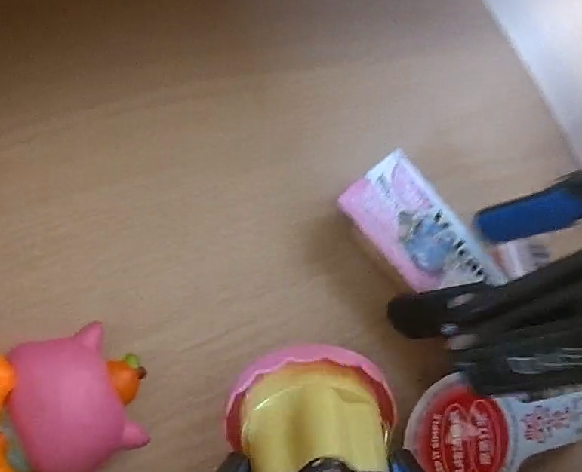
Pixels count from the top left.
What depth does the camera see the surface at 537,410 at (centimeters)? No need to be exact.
24 centimeters
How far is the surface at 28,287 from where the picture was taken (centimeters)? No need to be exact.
22 centimeters
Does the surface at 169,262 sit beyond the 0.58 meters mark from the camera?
No
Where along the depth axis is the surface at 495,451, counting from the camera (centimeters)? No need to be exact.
22 centimeters
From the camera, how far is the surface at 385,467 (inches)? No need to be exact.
5 inches
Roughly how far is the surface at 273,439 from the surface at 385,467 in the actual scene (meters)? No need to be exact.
0.03 meters
